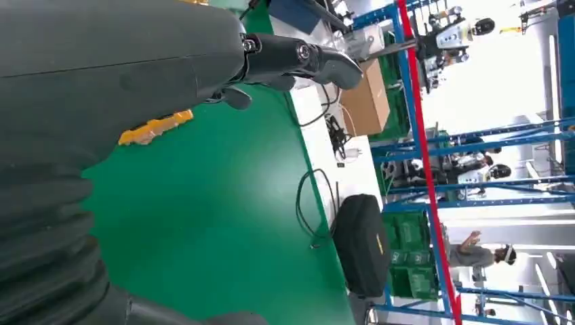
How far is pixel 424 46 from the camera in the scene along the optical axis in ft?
10.42

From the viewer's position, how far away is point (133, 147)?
361mm

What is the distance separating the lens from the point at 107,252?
0.32 metres

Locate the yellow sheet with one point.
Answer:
[156,126]
